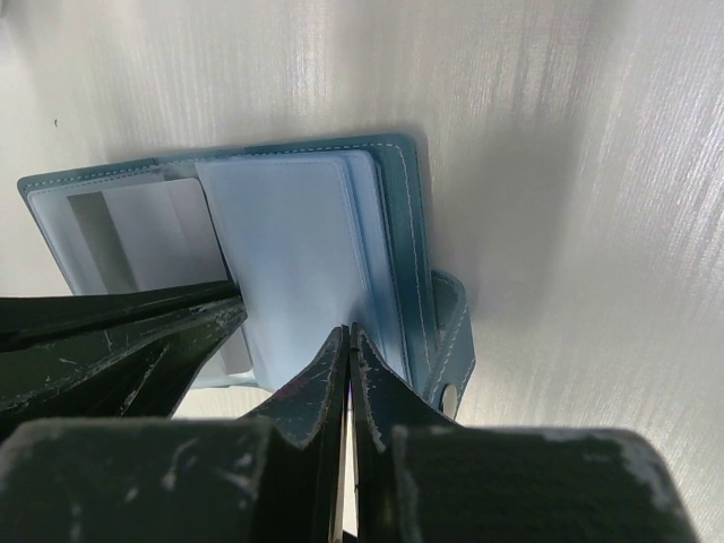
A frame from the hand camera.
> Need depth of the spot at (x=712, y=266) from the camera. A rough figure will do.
10 centimeters.
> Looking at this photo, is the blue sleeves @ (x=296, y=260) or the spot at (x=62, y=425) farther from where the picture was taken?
The blue sleeves @ (x=296, y=260).
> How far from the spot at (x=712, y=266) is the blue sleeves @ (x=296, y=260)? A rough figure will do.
11 centimeters.
